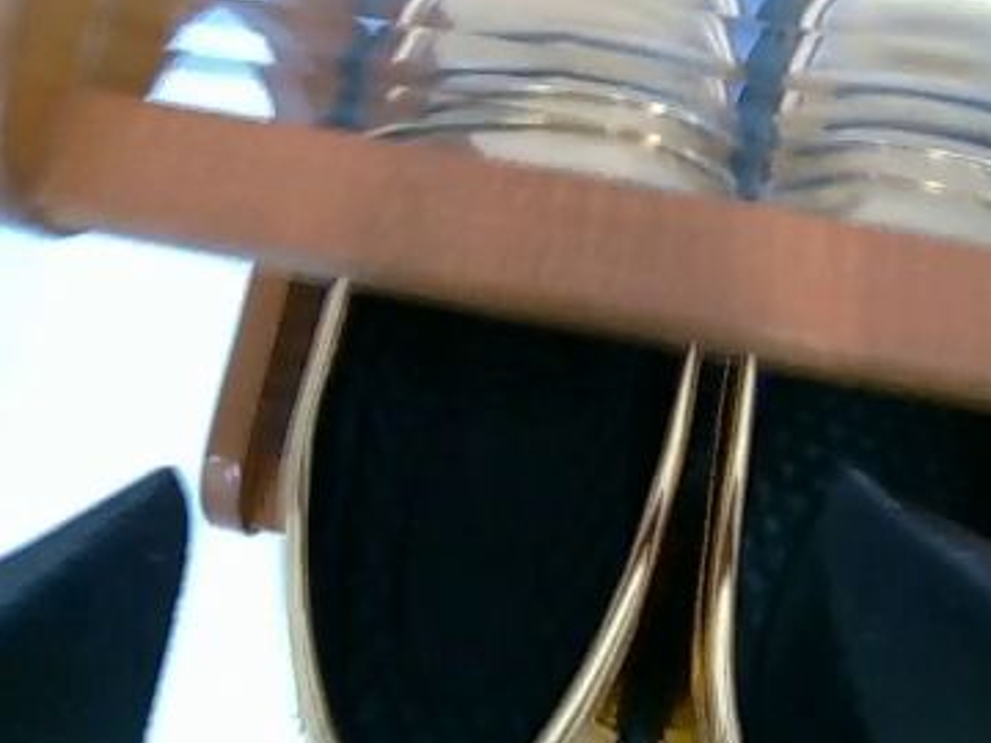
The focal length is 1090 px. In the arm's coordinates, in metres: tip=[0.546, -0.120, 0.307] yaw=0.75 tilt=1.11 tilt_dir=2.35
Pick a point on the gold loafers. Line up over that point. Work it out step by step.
Gold loafers: pixel (488, 626)
Where the gripper would land: (523, 531)
Gap right in the picture ≈ -0.007 m
Gap up in the picture ≈ -0.016 m
Picture right, in the arm's axes = (cos(yaw), sin(yaw)) = (cos(0.75), sin(0.75)) = (0.732, 0.682)
Picture up, in the arm's axes = (-sin(yaw), cos(yaw)) = (-0.682, 0.732)
Move = gap right × picture right + gap up × picture up = -0.007 × (0.732, 0.682) + (-0.016) × (-0.682, 0.732) = (0.006, -0.016) m
Goal = tip + move = (0.546, -0.120) + (0.006, -0.016) = (0.552, -0.136) m
Distance to move = √(0.006² + (-0.016)²) = 0.017 m
Lined up already (within 0.02 m)? 0.017 < 0.02, so yes
